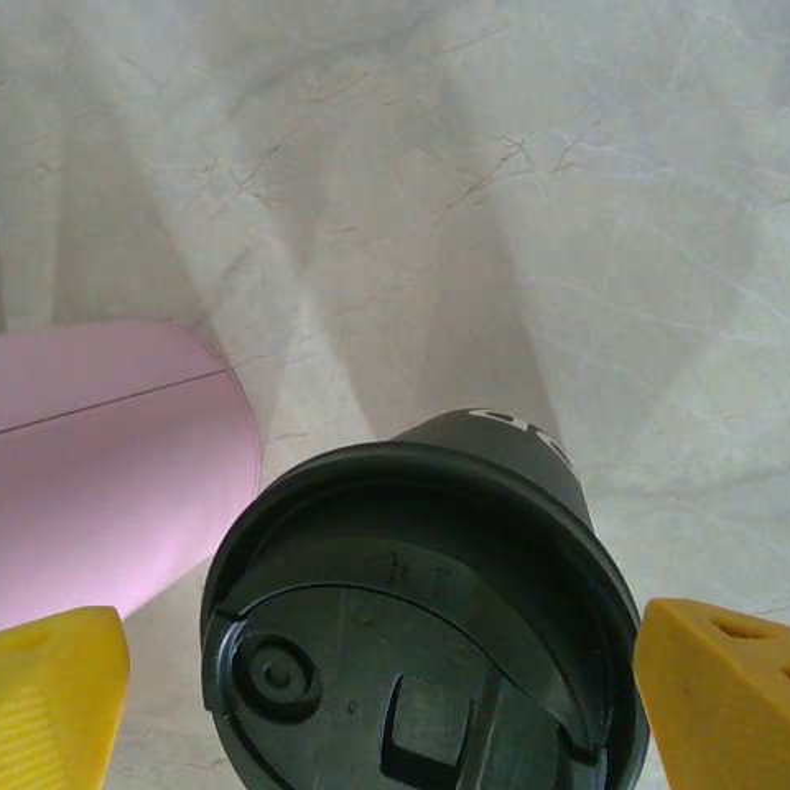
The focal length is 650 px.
Query: The pink cup right of the gripper?
Result: no
Query: Quick one: lateral offset from the jaws to the black lid (cm)?
Result: Just about 0.7 centimetres to the right.
Query: After going 3 centimetres forward, am I still short of the pink cup?
Result: yes
Query: how far in front of the tool tip is the black lid, along the approach
Report lengths in cm.
Result: About 1.0 centimetres, forward only.
